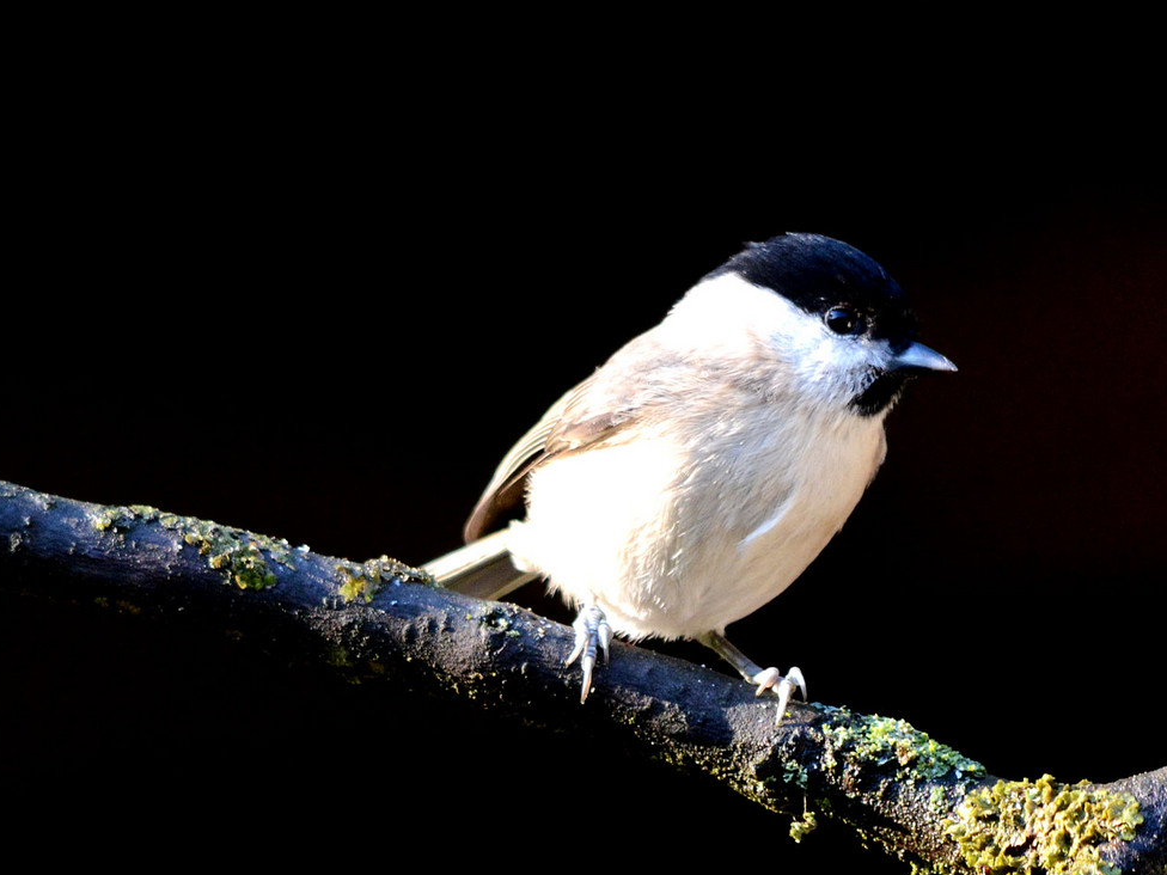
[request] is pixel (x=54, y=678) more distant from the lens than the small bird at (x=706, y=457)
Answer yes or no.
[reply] Yes.
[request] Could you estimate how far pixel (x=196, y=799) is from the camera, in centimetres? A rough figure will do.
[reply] 26
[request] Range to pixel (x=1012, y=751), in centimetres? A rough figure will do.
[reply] 28
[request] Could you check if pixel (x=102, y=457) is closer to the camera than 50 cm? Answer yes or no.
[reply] Yes.
